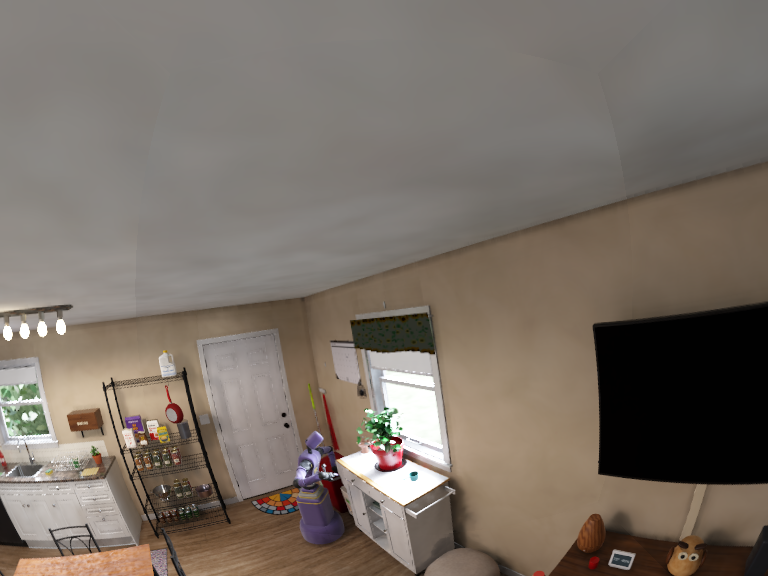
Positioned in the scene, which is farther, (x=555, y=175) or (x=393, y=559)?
(x=393, y=559)

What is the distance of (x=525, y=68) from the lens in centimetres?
30.1

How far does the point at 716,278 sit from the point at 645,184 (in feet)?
1.553

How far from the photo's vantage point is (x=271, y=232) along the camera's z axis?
2.877ft

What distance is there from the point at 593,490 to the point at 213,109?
1988mm

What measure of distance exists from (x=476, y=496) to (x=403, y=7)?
2.448m

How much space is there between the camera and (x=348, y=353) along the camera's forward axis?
3.103m

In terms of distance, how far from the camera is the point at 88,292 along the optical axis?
105.4 cm

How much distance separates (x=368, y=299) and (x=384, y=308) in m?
0.237

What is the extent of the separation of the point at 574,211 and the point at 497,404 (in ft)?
3.743

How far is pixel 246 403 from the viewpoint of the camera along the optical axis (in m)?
3.359

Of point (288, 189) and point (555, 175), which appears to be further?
point (555, 175)

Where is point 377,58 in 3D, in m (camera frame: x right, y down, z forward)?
(-0.007, -0.246, 0.277)

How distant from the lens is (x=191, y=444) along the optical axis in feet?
9.450

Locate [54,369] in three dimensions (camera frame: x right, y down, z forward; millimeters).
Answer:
(-3658, 905, 2050)

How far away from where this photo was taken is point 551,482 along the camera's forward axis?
53.53 inches

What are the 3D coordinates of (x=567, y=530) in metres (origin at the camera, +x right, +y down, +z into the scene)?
(1.063, 1.405, 1.231)

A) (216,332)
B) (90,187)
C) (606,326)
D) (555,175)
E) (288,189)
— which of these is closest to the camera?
(90,187)

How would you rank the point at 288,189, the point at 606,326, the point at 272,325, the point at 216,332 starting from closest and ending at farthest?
the point at 288,189 < the point at 606,326 < the point at 216,332 < the point at 272,325

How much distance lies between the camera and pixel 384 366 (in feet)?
8.607

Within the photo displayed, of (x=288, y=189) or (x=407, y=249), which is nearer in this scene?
(x=288, y=189)

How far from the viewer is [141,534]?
200.0 cm

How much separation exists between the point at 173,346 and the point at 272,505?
2186 mm
